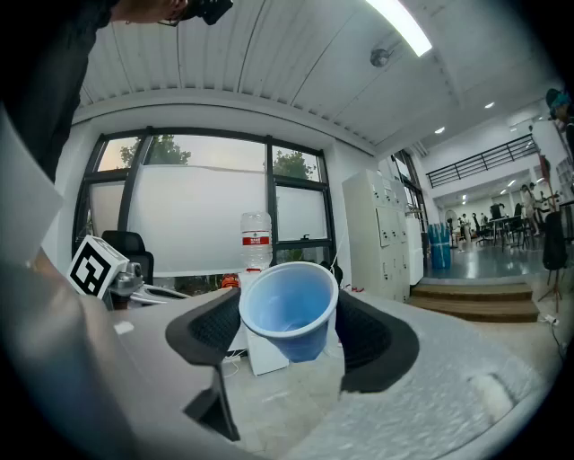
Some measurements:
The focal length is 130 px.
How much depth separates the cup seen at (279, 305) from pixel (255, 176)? 1.48 meters.
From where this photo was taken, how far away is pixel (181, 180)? 1.25 meters.
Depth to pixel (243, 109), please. 1.26 meters.
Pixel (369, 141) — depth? 2.02 meters.
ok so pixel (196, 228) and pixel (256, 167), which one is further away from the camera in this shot Pixel (256, 167).
